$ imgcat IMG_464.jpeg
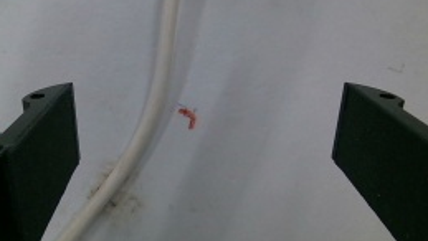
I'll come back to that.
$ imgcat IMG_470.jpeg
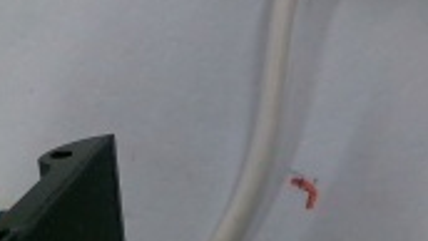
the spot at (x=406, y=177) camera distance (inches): 6.6
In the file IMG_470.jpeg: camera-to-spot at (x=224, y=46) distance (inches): 7.2
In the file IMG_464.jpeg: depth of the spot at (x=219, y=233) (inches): 7.0
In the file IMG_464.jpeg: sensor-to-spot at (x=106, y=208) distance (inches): 6.8
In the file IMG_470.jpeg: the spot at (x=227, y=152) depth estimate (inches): 7.0
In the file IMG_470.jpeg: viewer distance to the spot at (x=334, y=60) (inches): 7.0
